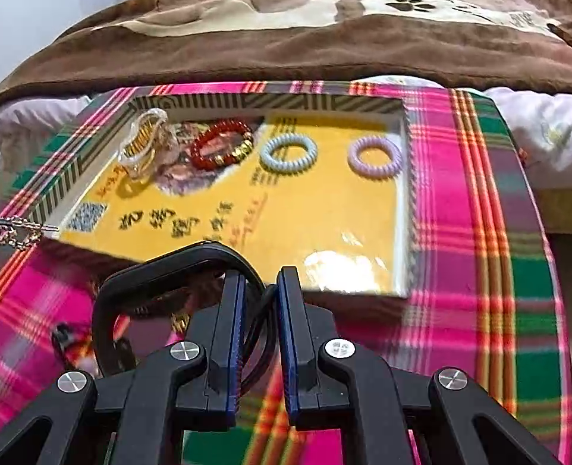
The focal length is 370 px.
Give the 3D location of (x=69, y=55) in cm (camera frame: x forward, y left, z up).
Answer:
(65.3, 49.2, 39.3)

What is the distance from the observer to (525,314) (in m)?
0.217

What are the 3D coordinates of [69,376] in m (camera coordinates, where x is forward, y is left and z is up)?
(0.067, 0.047, -0.034)

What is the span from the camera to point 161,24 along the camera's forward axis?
73.5cm

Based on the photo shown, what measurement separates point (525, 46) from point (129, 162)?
834 millimetres

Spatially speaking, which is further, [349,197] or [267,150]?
[267,150]

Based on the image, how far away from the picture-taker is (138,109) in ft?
1.379

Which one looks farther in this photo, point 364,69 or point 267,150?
point 364,69

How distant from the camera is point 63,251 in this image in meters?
0.275

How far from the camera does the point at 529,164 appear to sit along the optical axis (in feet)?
1.540

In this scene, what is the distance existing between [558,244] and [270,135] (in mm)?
680

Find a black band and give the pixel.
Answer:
(165,264)

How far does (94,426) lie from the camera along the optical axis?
0.064 meters

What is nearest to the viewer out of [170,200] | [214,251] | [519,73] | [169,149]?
[214,251]

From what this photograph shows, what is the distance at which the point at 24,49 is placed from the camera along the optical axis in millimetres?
1179

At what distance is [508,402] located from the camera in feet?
0.591

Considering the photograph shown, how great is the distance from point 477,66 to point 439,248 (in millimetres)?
510

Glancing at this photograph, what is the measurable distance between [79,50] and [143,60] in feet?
0.619
